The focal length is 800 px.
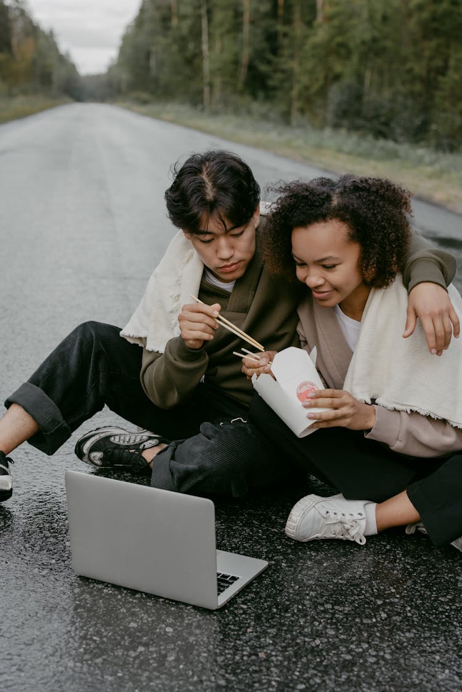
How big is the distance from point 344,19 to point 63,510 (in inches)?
1590

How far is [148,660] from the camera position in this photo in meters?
1.90

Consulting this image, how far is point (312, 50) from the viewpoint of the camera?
4094 centimetres

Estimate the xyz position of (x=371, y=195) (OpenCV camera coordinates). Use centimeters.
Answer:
(44, -47, 253)

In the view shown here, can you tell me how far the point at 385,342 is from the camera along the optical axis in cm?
253

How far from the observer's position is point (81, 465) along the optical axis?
10.3 ft

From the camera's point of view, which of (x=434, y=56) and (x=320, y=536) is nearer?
(x=320, y=536)

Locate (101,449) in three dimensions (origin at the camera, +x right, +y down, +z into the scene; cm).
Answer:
(-49, 39, 305)

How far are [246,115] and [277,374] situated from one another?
136 ft

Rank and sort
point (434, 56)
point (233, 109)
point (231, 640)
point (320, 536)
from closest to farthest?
point (231, 640) < point (320, 536) < point (434, 56) < point (233, 109)

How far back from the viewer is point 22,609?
213cm

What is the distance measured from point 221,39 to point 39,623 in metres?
56.5

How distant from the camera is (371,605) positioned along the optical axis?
217 centimetres

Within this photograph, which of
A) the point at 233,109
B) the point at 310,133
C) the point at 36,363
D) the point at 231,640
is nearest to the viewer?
the point at 231,640

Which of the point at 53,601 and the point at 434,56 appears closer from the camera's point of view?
the point at 53,601

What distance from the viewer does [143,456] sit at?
3012 mm

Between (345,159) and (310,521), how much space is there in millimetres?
13910

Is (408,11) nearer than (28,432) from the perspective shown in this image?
No

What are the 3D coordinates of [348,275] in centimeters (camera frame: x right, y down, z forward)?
(36, -22, 249)

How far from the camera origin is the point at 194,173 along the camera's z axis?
8.92 feet

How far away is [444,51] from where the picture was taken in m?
35.5

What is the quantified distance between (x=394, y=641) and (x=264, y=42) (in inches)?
2067

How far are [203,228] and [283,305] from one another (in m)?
0.40
